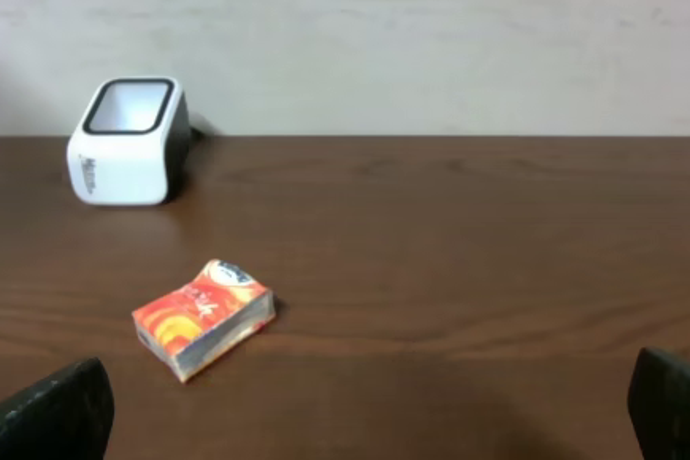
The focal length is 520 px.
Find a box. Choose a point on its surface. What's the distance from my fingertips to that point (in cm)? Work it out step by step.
Where the fingertips would meet: at (360, 402), depth ≈ 9.5 cm
Box: at (195, 321), depth ≈ 30.0 cm
Ahead = object depth - fingertip depth = 30.0 - 9.5 = 20.5 cm
Right of the fingertips ≈ -9.7 cm
Down from the fingertips ≈ 2.8 cm
Total distance = sqrt(ahead^2 + right^2 + down^2) = sqrt(20.5^2 + (-9.7)^2 + 2.8^2) = 22.9 cm
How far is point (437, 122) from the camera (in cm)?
59.1
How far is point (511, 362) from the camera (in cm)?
30.7
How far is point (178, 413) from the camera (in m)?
0.28
